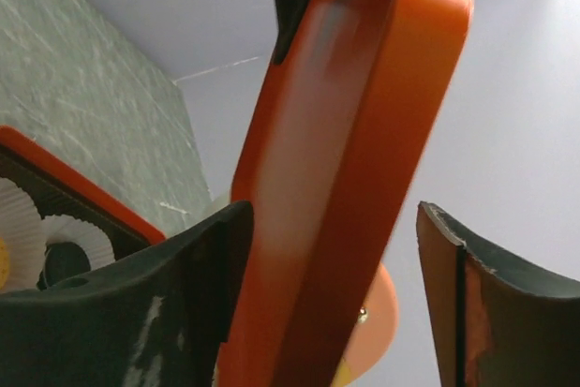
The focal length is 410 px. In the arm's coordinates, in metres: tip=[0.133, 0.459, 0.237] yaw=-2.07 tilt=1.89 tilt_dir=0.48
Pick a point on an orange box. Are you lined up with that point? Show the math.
Orange box: pixel (46, 173)
Going straight down, the gripper lands: left of the picture
Error right in the picture: about -0.100 m, ignoring height (the point only appears right of the landing spot because of the viewpoint)
Error up in the picture: about 0.122 m
Picture right, in the arm's axes = (cos(yaw), sin(yaw)) = (cos(-2.07), sin(-2.07)) = (-0.479, -0.878)
Picture up, in the arm's axes = (-sin(yaw), cos(yaw)) = (0.878, -0.479)
Move = error right * picture right + error up * picture up = -0.100 * (-0.479, -0.878) + 0.122 * (0.878, -0.479) = (0.155, 0.029) m
New position = tip + move = (0.133, 0.459) + (0.155, 0.029) = (0.288, 0.488) m
Length of the move = sqrt(0.155^2 + 0.029^2) = 0.158 m
Lined up (within 0.02 m)? 0.158 >= 0.02, so no
